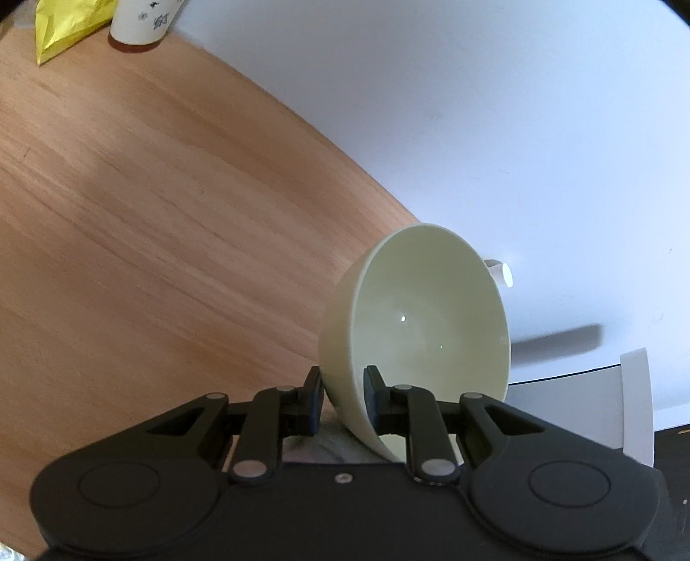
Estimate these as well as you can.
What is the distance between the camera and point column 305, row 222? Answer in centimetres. Around 30.1 centimetres.
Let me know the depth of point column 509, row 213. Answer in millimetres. 375 millimetres.
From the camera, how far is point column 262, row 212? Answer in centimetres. It's roughly 27.2 centimetres from the lens.
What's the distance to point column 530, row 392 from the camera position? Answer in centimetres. Point column 530, row 392 sits about 59.5 centimetres away.
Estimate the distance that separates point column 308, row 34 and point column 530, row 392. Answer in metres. The distance is about 0.729 metres.
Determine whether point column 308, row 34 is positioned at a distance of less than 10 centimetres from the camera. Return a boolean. false
